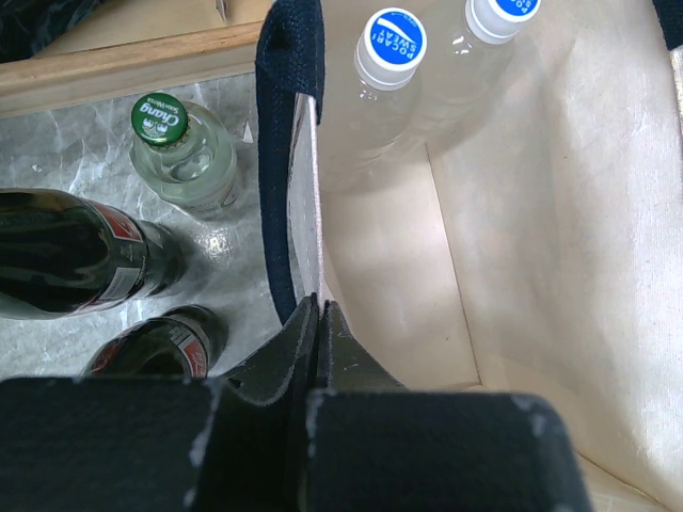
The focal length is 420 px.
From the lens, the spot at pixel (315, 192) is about 134 mm away.
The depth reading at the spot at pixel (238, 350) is 374 mm.
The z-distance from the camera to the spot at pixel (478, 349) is 399 mm.
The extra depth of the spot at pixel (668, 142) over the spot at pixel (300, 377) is 110 mm.
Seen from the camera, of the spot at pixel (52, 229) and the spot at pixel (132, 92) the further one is the spot at pixel (132, 92).
